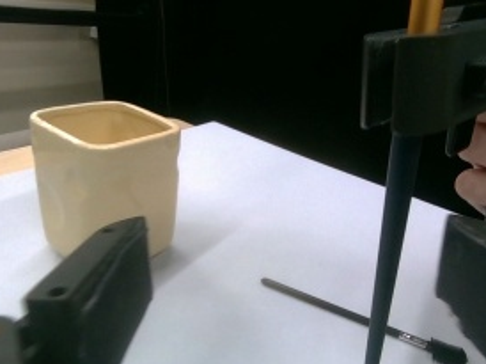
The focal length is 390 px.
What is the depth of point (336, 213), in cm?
44.8
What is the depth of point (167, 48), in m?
1.41
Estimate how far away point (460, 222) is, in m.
0.09
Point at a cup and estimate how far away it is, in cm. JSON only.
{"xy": [89, 197], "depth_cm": 25.2}
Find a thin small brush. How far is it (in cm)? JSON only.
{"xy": [449, 356], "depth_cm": 28.1}
